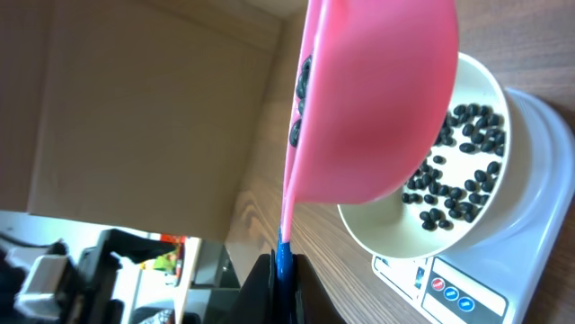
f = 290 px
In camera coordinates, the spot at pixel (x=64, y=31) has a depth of 75.3 centimeters.
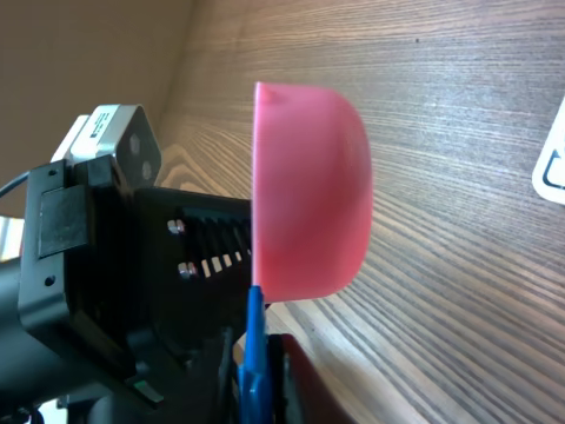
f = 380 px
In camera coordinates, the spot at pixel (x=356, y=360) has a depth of 29.6 centimeters.
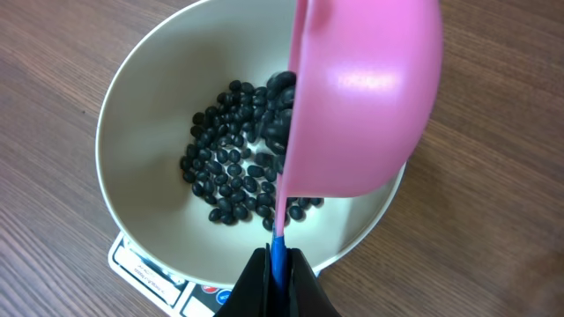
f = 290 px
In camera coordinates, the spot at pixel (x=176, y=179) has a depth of 20.5 centimeters.
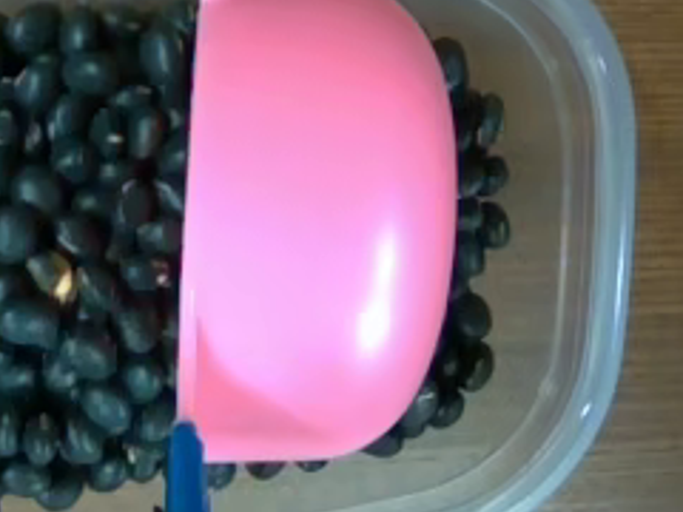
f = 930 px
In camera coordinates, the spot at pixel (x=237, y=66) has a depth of 11.5 centimeters.
